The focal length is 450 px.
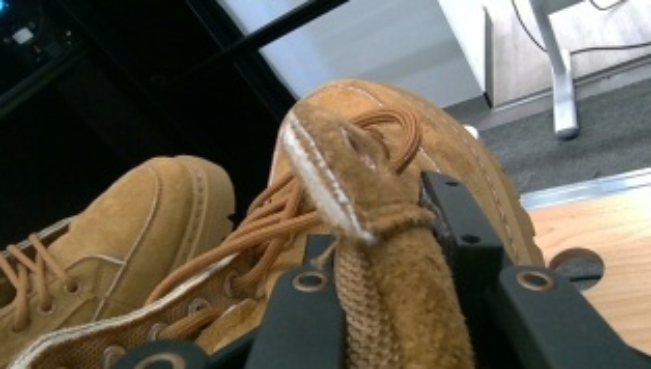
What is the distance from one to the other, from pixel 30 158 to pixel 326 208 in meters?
1.402

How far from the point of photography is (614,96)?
4.584 ft

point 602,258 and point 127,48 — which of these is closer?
point 602,258

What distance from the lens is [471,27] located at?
1.822 meters

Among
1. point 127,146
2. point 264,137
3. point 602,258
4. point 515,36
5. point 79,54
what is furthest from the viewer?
point 515,36

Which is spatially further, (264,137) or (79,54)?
(264,137)

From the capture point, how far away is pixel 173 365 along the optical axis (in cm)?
6.1

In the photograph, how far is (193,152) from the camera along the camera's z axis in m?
1.574

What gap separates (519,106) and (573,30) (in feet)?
1.557

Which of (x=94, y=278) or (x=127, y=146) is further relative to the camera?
(x=127, y=146)

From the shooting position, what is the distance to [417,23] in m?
1.613

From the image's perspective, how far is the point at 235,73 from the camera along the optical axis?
1.465m

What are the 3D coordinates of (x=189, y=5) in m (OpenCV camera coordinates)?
(-0.389, -0.518, 1.323)

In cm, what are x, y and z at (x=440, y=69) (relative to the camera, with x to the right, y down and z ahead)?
(44.6, -44.5, 170.8)

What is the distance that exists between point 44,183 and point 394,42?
4.020 feet

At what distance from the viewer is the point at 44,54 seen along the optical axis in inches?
51.64

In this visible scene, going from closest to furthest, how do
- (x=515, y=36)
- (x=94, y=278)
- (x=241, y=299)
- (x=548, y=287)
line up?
(x=548, y=287)
(x=241, y=299)
(x=94, y=278)
(x=515, y=36)

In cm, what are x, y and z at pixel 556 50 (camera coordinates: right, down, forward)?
(82.2, -47.5, 153.5)

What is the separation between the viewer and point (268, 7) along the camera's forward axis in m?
1.638

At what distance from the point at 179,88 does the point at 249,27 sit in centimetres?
34.5

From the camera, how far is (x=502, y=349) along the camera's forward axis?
0.230ft

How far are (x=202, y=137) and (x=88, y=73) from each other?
0.387 m

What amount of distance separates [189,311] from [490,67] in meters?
1.968
